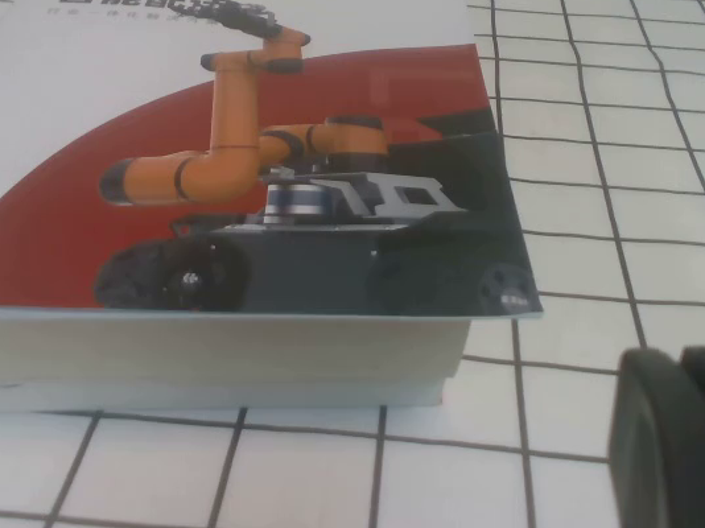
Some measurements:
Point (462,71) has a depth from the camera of 32 cm.
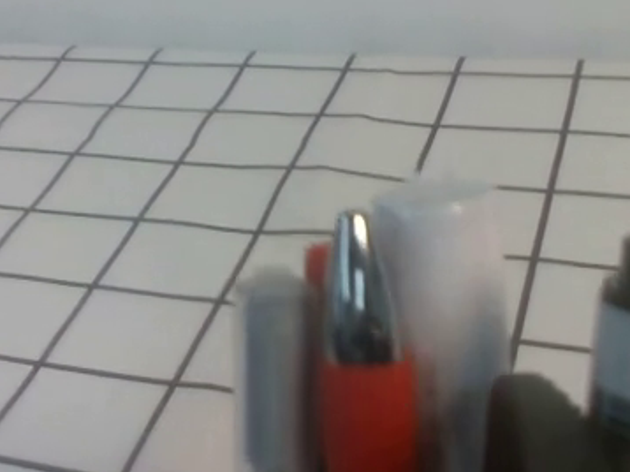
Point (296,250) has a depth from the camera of 37 cm.
